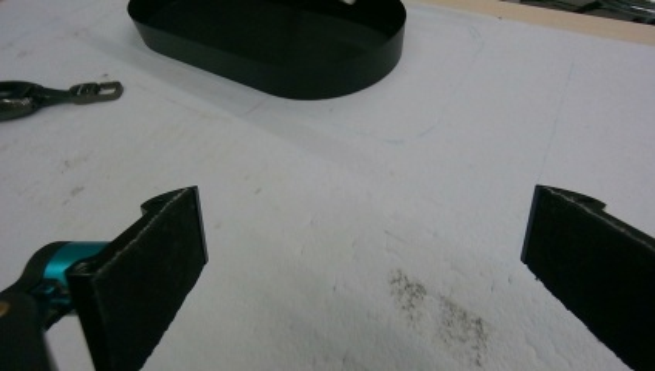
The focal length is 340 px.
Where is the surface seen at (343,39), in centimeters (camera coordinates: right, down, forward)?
(1.6, -13.6, 31.4)

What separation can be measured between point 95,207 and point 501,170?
25.8 cm

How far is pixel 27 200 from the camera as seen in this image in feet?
0.73

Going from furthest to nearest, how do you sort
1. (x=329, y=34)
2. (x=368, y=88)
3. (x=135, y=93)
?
(x=329, y=34) → (x=135, y=93) → (x=368, y=88)

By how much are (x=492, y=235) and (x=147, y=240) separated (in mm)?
169

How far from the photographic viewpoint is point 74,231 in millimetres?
204

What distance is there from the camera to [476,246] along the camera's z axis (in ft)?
0.58

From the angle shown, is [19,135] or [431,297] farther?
[19,135]

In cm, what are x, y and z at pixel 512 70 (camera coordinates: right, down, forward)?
(14.9, -9.2, 26.9)

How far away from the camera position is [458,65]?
27.8cm

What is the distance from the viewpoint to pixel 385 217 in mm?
193

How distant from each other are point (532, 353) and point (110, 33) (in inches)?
18.30

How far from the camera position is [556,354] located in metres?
0.14

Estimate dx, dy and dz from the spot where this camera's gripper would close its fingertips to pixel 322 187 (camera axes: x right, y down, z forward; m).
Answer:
(-0.012, -0.005, 0.097)

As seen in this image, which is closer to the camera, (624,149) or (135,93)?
(624,149)

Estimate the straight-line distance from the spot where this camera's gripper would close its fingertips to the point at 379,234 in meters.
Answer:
0.08

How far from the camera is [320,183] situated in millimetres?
212

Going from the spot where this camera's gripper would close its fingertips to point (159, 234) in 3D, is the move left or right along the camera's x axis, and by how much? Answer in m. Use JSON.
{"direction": "left", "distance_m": 0.045}

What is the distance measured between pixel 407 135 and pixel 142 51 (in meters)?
0.28

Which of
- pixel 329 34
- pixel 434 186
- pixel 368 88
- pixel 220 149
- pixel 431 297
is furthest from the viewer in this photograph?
pixel 329 34

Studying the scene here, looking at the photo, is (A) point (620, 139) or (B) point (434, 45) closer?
(A) point (620, 139)

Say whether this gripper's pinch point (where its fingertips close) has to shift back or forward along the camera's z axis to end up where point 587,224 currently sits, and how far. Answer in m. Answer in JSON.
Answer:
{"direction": "back", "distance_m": 0.038}

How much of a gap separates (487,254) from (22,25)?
1.807ft

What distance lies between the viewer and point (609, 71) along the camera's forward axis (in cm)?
25.8

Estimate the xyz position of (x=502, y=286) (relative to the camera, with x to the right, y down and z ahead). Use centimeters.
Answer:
(8.6, 5.0, 16.3)

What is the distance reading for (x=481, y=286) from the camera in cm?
16.5
